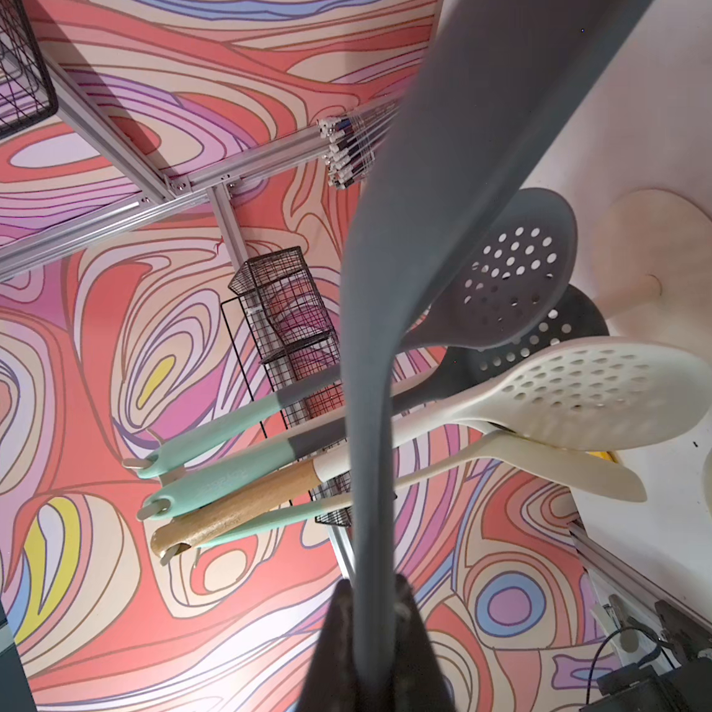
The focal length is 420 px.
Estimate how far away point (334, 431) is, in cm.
28.4
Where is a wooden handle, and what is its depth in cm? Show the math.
Location: (197, 526)
Opposite edges: (151, 548), (315, 471)
Span in pixels = sqrt((315 - 151)^2 + (548 - 471)^2) = 181 px
True span ≈ 11.9 cm
Distance from the camera = focal length * true span / span in pixels = 420 * 11.9 / 181 = 27.6 cm
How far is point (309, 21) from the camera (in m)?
0.52
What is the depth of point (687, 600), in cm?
45.0
